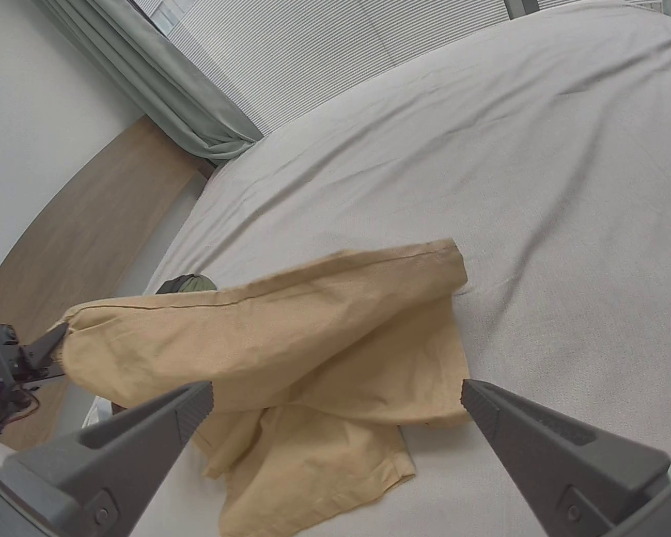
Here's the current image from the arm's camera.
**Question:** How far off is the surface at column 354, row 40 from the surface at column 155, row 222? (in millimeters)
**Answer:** 1145 mm

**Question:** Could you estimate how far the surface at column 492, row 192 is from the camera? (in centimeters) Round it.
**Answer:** 30 cm

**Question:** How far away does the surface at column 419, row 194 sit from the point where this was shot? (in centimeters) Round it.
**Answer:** 38 cm

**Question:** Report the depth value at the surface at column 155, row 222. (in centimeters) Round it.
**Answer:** 101 cm

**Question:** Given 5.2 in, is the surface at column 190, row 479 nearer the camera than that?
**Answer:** no

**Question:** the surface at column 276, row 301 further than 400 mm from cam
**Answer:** no

